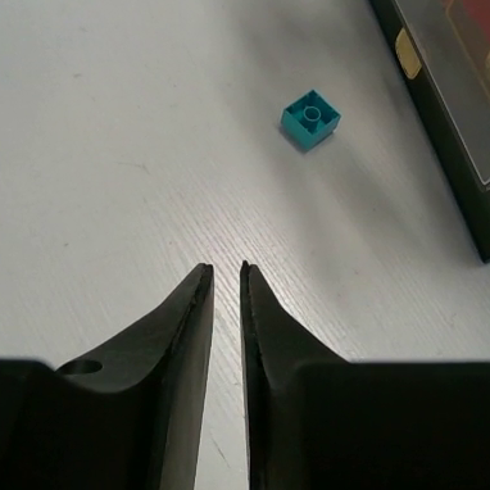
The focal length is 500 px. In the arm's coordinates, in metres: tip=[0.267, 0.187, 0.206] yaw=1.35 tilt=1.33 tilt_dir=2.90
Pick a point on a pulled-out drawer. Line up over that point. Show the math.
Pulled-out drawer: pixel (427, 22)
Where the gripper would land: (210, 374)
Offset right in the picture ≈ 0.090 m
Offset up in the picture ≈ 0.131 m
Picture right, in the arm's axes = (cos(yaw), sin(yaw)) = (cos(1.35), sin(1.35)) = (0.219, 0.976)
Picture up, in the arm's axes = (-sin(yaw), cos(yaw)) = (-0.976, 0.219)
Move = offset right × picture right + offset up × picture up = 0.090 × (0.219, 0.976) + 0.131 × (-0.976, 0.219) = (-0.108, 0.117) m
New position = tip + move = (0.267, 0.187) + (-0.108, 0.117) = (0.159, 0.304) m
Length of the move = √((-0.108)² + 0.117²) = 0.159 m
Lined up to begin with (within 0.02 m)? 0.159 ≥ 0.02, so no
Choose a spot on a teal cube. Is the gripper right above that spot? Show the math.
Teal cube: pixel (311, 119)
Where the gripper would land: (210, 374)
Offset right in the picture ≈ 0.068 m
Offset up in the picture ≈ 0.182 m
Picture right, in the arm's axes = (cos(yaw), sin(yaw)) = (cos(1.35), sin(1.35)) = (0.219, 0.976)
Picture up, in the arm's axes = (-sin(yaw), cos(yaw)) = (-0.976, 0.219)
Move = offset right × picture right + offset up × picture up = 0.068 × (0.219, 0.976) + 0.182 × (-0.976, 0.219) = (-0.163, 0.106) m
New position = tip + move = (0.267, 0.187) + (-0.163, 0.106) = (0.104, 0.293) m
Length of the move = √((-0.163)² + 0.106²) = 0.194 m
Lined up (within 0.02 m)? 0.194 ≥ 0.02, so no
